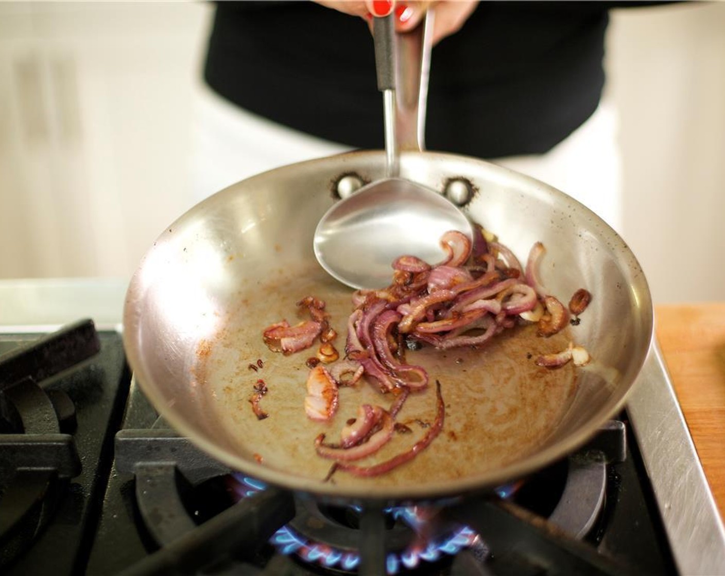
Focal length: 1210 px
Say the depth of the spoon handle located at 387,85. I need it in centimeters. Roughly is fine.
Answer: 68 centimeters.
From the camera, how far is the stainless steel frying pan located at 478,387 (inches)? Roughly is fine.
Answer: 25 inches.
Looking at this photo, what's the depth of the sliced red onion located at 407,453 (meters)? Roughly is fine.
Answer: 0.59 meters.
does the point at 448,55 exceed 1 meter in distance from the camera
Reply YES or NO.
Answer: NO.
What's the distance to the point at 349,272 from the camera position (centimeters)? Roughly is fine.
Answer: 71 centimeters.
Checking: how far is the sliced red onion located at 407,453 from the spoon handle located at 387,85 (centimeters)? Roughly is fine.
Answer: 21 centimeters.
